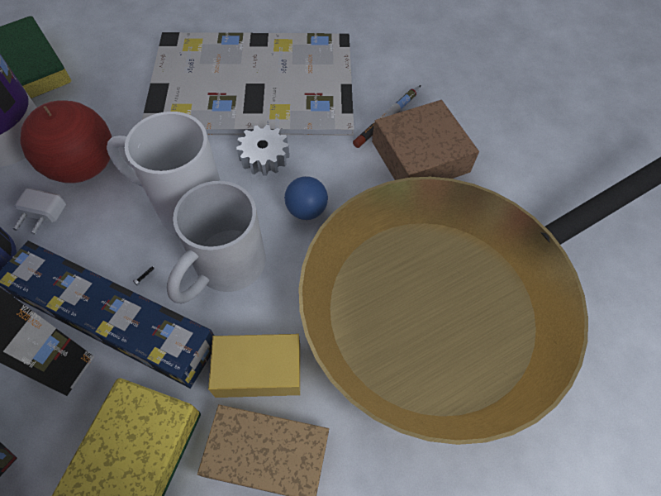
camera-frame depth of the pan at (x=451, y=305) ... 45.0 centimetres.
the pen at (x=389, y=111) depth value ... 55.8 centimetres.
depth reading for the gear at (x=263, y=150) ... 51.7 centimetres.
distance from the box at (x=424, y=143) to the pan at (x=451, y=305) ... 16.8 centimetres.
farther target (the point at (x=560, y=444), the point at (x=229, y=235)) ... The point at (x=229, y=235).
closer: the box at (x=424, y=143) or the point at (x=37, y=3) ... The box at (x=424, y=143).
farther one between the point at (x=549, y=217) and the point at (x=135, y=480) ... The point at (x=549, y=217).
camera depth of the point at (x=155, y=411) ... 37.5 centimetres.
